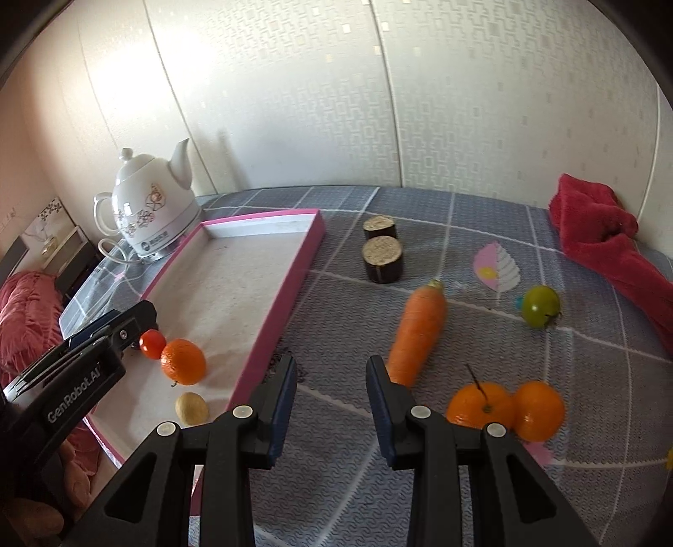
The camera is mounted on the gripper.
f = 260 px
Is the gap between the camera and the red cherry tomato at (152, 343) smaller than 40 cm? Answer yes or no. yes
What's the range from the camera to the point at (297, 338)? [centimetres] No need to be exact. 20 cm or so.
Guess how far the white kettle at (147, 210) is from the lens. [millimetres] 305 mm, roughly.
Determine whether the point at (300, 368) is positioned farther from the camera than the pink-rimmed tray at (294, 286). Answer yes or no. no
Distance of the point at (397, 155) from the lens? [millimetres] Roughly 301 mm.
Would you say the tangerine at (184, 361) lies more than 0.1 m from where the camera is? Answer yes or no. yes
